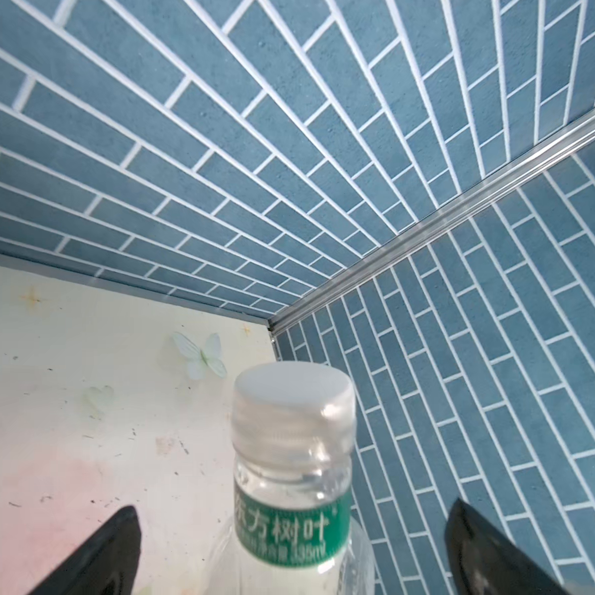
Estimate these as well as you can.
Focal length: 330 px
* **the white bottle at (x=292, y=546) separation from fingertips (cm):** 1.0
